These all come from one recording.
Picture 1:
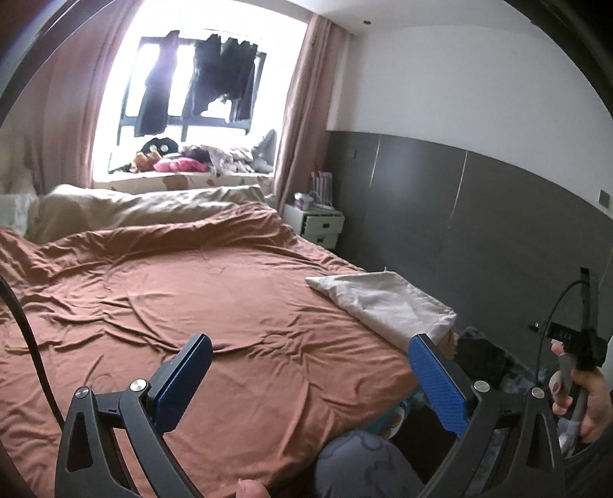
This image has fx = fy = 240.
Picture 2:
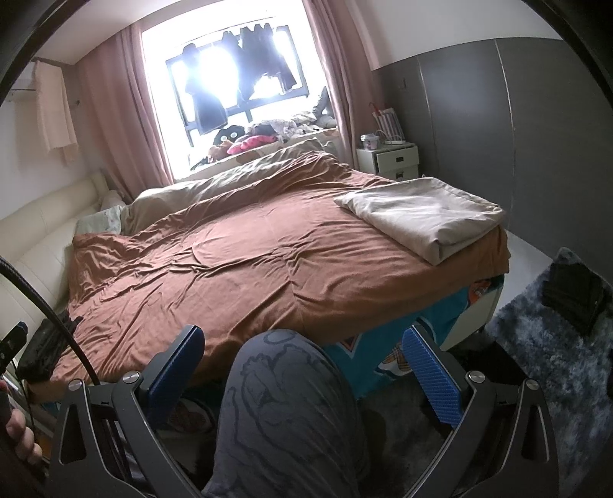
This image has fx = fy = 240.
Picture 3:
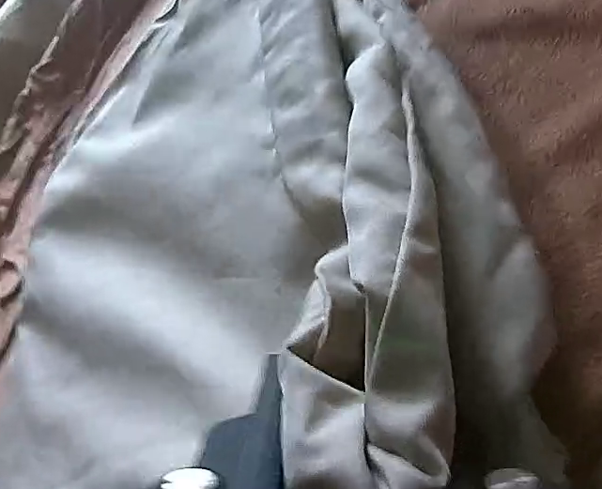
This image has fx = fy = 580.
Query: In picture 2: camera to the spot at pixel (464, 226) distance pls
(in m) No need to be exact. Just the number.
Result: 0.4
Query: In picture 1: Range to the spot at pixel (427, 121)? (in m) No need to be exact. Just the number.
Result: 1.3
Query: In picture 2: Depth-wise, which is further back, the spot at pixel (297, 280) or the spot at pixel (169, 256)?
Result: spot at pixel (169, 256)
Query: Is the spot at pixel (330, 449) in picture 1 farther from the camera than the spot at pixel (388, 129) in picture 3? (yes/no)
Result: yes
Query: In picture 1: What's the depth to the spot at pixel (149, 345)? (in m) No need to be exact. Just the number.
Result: 0.4
